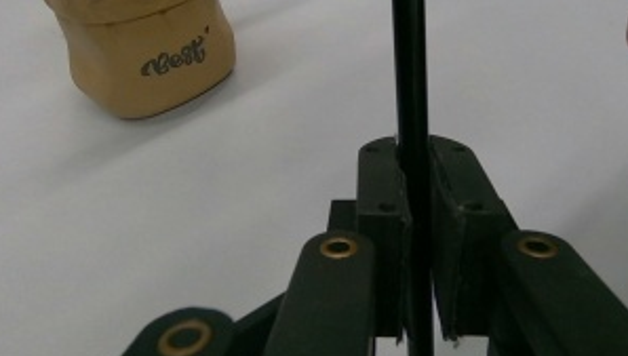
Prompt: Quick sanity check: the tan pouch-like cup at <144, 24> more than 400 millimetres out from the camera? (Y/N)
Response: N

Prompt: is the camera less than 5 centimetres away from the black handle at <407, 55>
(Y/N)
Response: N

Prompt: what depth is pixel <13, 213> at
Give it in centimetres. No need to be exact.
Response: around 22 centimetres

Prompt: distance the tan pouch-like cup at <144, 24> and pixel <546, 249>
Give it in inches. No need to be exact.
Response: around 8 inches

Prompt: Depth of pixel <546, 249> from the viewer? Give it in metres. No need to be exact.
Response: around 0.07 metres

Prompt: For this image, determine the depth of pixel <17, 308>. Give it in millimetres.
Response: around 197 millimetres

